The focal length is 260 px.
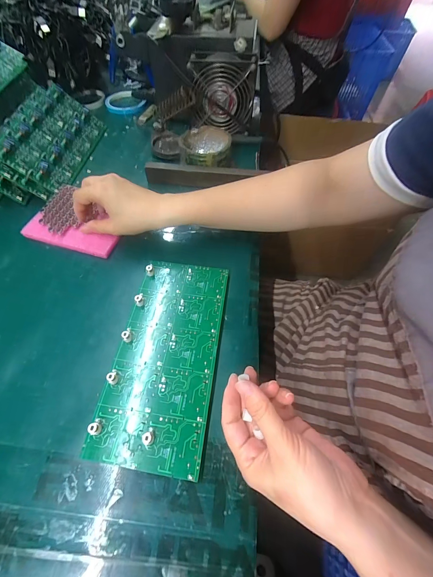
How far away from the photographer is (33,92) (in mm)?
452

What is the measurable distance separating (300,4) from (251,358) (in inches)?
40.08

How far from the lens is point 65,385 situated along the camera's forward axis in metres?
0.27

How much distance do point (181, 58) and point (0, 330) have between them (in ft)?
1.61

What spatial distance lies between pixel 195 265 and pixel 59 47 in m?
0.53

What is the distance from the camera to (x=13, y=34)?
0.48m

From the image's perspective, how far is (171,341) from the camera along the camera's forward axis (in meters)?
0.29

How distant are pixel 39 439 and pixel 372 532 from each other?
0.28m

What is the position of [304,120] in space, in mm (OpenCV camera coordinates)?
(312, -607, 960)

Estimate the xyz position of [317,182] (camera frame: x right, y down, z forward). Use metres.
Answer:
(0.118, -0.127, 0.316)

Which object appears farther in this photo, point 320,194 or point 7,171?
point 7,171

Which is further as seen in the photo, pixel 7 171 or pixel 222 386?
pixel 7 171

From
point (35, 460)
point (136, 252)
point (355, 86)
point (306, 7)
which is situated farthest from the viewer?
point (355, 86)

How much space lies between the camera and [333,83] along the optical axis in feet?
3.14

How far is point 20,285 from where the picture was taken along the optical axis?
1.091 feet

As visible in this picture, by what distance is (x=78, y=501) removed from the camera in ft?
0.72

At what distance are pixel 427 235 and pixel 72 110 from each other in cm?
58.7

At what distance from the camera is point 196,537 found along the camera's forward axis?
21.2 cm

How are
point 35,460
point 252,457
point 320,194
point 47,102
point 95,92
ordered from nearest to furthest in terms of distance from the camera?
point 252,457 → point 35,460 → point 320,194 → point 47,102 → point 95,92

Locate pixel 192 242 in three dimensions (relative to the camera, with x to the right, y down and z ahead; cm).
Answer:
(-3.7, -6.8, 38.6)

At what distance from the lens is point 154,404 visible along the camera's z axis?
0.26 m

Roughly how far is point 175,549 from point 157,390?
0.12 metres

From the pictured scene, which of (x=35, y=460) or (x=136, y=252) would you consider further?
(x=136, y=252)
